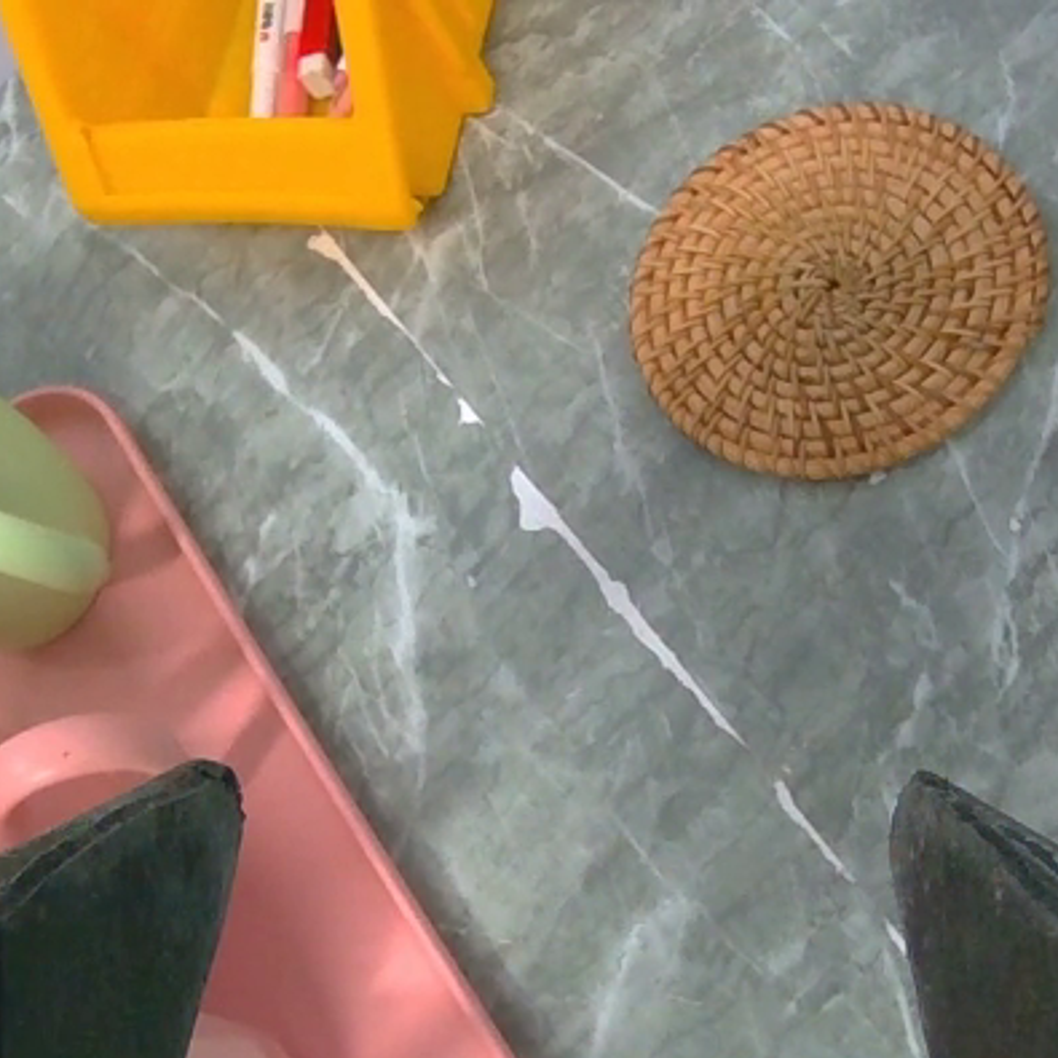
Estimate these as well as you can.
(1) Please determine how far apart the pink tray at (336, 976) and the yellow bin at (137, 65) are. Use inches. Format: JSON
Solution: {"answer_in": 11.1}
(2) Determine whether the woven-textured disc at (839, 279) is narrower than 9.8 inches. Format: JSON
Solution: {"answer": true}
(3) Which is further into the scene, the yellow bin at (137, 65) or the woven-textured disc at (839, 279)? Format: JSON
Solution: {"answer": "yellow bin"}
